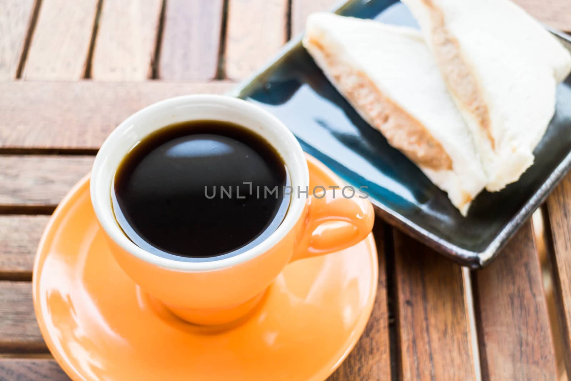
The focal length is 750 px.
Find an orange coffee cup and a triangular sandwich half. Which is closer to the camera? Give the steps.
Orange coffee cup: pixel (250, 266), depth ~ 24.3 cm
Triangular sandwich half: pixel (399, 97), depth ~ 36.4 cm
Compare the depths: 24.3 < 36.4
Closer: orange coffee cup
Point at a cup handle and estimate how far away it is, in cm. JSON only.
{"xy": [333, 221], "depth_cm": 27.0}
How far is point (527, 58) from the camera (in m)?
0.369
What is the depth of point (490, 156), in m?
0.351
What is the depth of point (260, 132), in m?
0.274
